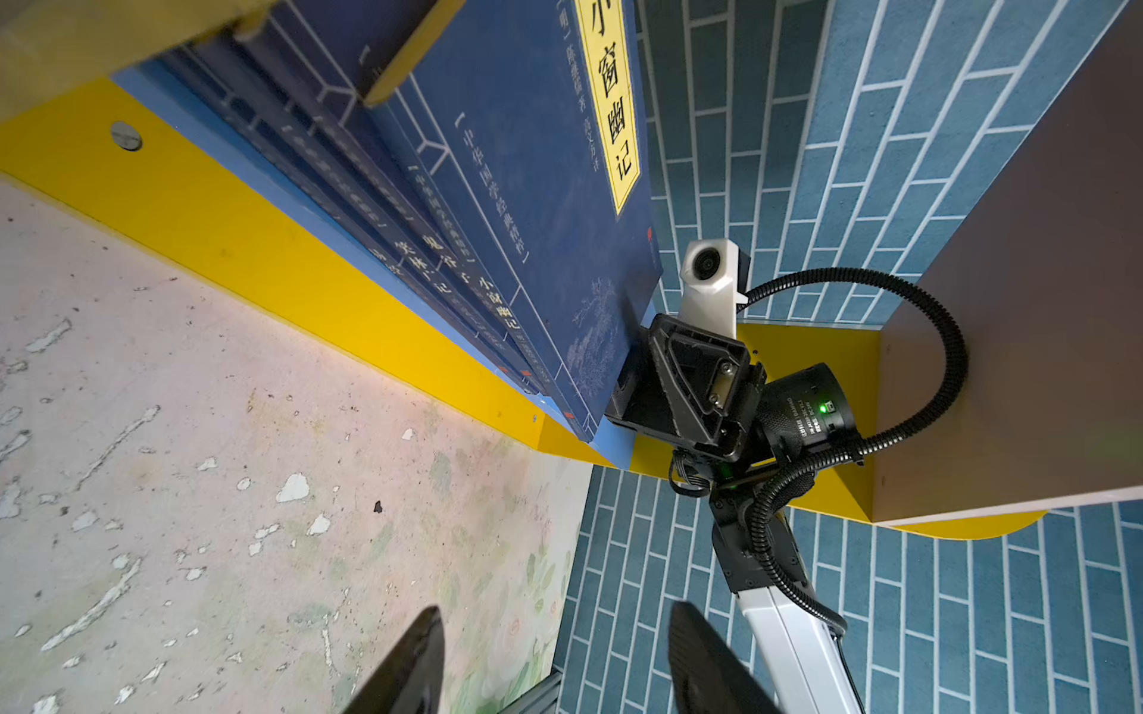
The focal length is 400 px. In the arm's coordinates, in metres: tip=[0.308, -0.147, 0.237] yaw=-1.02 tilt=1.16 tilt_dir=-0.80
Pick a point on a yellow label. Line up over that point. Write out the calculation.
Yellow label: pixel (597, 28)
Going straight down, the gripper lands at: (97, 457)
Gap right in the image ≈ 0.087 m
Gap up in the image ≈ 0.151 m
Image right, in the arm's axes = (cos(yaw), sin(yaw)) = (cos(-1.02), sin(-1.02)) = (0.523, -0.852)
Image up, in the arm's axes = (-sin(yaw), cos(yaw)) = (0.852, 0.523)
Move = gap right * image right + gap up * image up = 0.087 * (0.523, -0.852) + 0.151 * (0.852, 0.523) = (0.174, 0.005) m
New position = tip + move = (0.308, -0.147) + (0.174, 0.005) = (0.482, -0.142) m
Length of the move = sqrt(0.174^2 + 0.005^2) = 0.174 m
Lined up to begin with (within 0.02 m)? 0.174 >= 0.02, so no
